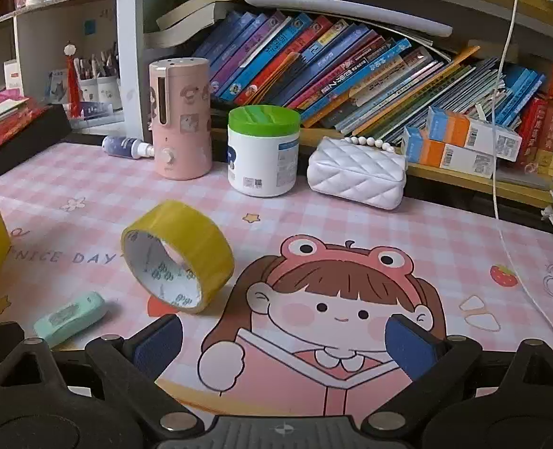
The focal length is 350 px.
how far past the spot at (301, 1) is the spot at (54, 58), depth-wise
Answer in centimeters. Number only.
28.3
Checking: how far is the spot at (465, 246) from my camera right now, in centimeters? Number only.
38.9
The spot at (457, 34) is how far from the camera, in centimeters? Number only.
45.6
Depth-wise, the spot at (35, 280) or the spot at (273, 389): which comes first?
spot at (273, 389)
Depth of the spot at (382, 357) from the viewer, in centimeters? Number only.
25.8
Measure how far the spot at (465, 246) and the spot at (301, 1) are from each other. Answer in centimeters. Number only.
39.7
